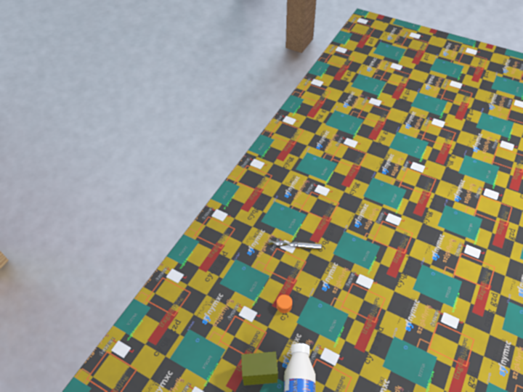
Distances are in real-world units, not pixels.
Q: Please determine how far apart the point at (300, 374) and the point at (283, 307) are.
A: Approximately 5.1 inches.
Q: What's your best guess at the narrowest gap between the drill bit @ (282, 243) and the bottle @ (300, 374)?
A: Approximately 8.0 inches.
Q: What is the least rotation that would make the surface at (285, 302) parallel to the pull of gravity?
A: Approximately 90°.
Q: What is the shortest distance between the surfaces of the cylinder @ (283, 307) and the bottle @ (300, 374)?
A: Approximately 2.7 inches.
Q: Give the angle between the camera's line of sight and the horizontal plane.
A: Approximately 53°.
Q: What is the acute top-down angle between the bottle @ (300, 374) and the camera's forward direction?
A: Approximately 6°.
